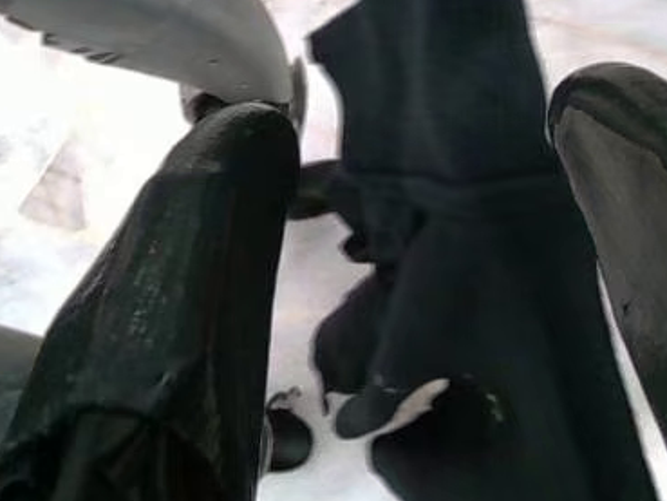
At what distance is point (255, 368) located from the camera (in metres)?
0.071

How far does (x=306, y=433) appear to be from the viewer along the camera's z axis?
83.3 cm

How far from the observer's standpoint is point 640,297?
7.8 cm

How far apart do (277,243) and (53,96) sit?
1.034 meters

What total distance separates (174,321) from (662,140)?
0.049 metres

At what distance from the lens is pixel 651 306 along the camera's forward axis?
75 mm

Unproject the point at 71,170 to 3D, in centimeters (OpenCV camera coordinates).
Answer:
(-35.3, -10.9, 99.0)

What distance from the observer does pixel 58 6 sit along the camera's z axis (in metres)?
0.342

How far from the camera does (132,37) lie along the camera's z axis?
0.386m

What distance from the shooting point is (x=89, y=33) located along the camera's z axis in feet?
1.211

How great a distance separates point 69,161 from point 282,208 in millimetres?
972

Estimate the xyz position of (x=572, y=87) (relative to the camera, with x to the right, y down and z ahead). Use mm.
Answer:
(31, -21, 90)

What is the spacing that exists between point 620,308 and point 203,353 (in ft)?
0.167

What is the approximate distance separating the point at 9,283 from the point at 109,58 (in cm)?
65.0

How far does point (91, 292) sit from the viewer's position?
0.210 feet

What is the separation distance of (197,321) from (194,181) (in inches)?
0.64

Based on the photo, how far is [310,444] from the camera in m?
0.830

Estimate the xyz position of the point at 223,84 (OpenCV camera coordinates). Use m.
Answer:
(-0.073, -0.111, 0.477)
